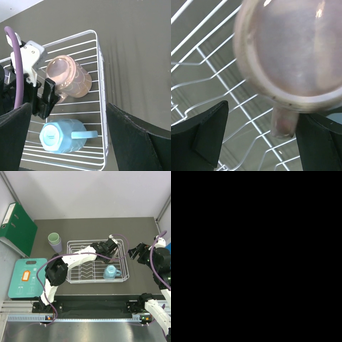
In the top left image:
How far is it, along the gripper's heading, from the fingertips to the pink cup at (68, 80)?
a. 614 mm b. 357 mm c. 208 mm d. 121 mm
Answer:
d
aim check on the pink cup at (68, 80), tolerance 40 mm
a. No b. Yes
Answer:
a
